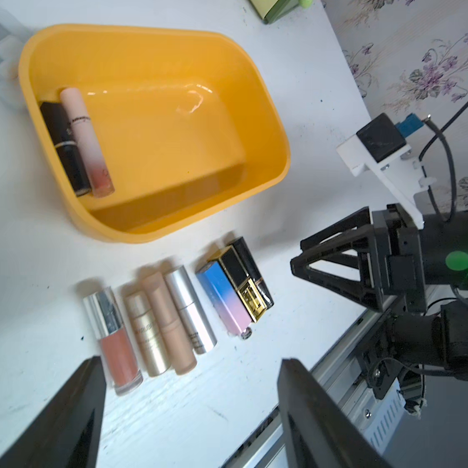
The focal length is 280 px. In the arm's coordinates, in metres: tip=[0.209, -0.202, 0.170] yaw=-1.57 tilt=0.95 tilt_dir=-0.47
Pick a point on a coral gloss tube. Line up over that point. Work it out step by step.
Coral gloss tube: at (116, 350)
Going straight down, the gripper lands at: (98, 346)
Gap right in the picture ~ 0.013 m
Gap up in the picture ~ -0.003 m
Picture right, in the arm's axes = (cos(yaw), sin(yaw)) = (cos(-1.57), sin(-1.57)) = (0.001, -1.000)
Picture up, in the arm's axes = (-sin(yaw), cos(yaw)) = (1.000, 0.001)
Move = gap right * picture right + gap up * picture up = 0.013 * (0.001, -1.000) + (-0.003) * (1.000, 0.001) = (-0.003, -0.013) m
New position = tip + move = (0.209, -0.202) + (-0.003, -0.013) = (0.206, -0.215) m
Length of the move = sqrt((-0.003)**2 + (-0.013)**2) = 0.013 m
Lined up before the move (within 0.02 m)? 0.013 < 0.02, so yes
